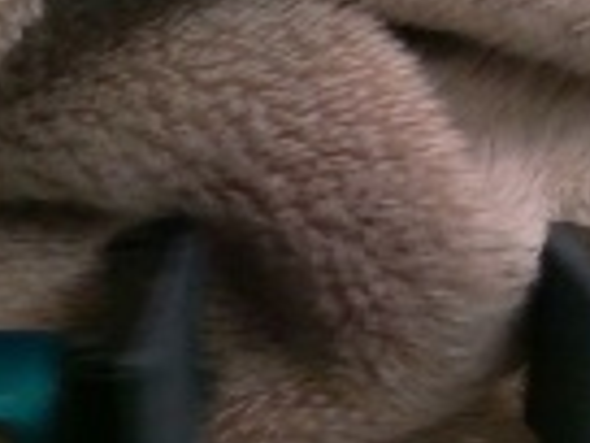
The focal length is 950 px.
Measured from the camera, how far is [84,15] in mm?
101

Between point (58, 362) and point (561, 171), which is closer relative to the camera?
point (58, 362)

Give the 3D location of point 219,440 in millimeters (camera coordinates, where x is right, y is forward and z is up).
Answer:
(-7, 91, -21)

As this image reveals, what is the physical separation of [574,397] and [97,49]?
0.194 feet

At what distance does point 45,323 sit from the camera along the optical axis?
88mm

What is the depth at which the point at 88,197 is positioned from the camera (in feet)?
0.290

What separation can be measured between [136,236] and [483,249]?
32 mm

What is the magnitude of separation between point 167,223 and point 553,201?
0.042m

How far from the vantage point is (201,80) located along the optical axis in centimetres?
9.8

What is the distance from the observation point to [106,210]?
89mm

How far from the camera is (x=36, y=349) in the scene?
7.7 cm

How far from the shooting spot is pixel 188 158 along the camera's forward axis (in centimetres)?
8.8

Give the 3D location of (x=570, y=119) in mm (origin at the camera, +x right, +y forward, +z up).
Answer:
(29, 101, 11)

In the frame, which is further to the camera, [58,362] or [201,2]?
[201,2]

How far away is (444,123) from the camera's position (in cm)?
8.8

